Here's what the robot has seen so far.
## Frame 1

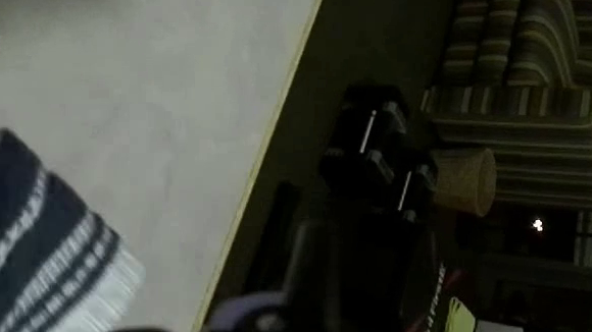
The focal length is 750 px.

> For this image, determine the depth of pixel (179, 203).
Roughly 0.37 metres
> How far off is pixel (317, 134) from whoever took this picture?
Roughly 2.28 metres
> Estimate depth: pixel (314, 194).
Roughly 2.30 metres
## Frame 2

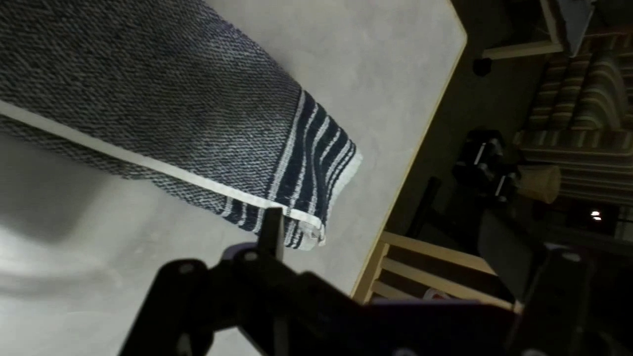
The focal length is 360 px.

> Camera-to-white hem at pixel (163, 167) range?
Roughly 0.25 metres
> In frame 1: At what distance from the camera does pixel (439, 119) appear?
Roughly 3.27 metres
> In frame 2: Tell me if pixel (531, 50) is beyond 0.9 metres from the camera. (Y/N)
Y
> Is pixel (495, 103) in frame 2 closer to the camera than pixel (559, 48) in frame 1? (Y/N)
Y
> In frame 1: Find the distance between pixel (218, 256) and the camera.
Roughly 0.40 metres
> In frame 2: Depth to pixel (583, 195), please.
Roughly 3.38 metres
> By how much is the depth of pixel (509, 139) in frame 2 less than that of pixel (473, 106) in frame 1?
0.47 metres
